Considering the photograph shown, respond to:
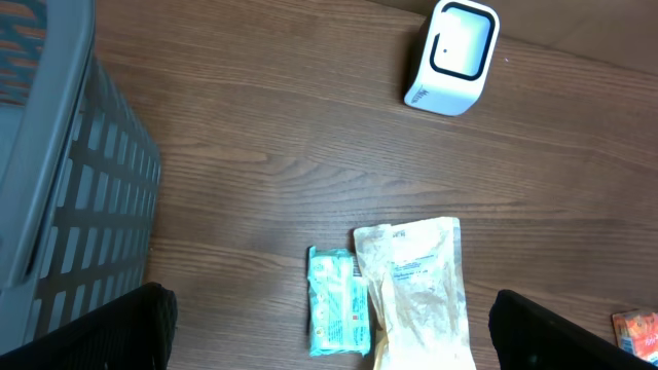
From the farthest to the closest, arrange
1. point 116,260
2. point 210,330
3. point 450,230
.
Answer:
point 450,230 > point 210,330 > point 116,260

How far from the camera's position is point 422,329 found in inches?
15.31

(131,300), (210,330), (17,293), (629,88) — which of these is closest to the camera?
(131,300)

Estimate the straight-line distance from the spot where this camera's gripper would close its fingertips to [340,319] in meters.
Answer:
0.319

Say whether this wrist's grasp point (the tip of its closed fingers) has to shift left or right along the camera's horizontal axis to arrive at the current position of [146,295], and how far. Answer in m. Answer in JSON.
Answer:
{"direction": "left", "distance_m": 0.047}

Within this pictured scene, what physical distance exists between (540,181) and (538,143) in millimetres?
58

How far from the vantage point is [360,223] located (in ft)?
1.436

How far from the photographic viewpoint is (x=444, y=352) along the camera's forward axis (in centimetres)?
39.4

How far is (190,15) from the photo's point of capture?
0.441m

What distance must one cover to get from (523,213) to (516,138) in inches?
4.42

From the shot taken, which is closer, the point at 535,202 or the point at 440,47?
the point at 440,47

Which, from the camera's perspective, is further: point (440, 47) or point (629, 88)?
point (629, 88)

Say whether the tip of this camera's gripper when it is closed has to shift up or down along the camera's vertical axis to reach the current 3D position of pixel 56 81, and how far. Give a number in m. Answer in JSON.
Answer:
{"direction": "up", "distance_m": 0.077}

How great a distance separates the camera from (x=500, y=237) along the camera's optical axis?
0.468m

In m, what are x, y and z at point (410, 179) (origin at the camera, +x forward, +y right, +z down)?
(0.459, 0.110, -0.009)

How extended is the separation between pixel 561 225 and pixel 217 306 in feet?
1.613

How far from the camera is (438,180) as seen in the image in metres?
0.465

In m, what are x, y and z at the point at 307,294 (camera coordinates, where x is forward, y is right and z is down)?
(0.413, -0.028, 0.134)

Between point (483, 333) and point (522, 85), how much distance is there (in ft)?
1.216

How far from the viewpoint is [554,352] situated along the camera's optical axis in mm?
70

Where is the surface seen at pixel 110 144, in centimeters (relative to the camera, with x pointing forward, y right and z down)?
(22.3, -14.8, -2.8)

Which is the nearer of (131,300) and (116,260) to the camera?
(131,300)

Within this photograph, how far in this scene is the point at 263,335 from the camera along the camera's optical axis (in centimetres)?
39.8

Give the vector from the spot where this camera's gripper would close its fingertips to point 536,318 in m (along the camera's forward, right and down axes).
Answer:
(-0.020, 0.048, -0.003)

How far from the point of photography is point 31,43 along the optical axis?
0.235 meters

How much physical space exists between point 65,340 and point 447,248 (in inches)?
16.49

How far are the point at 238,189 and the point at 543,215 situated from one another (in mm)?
434
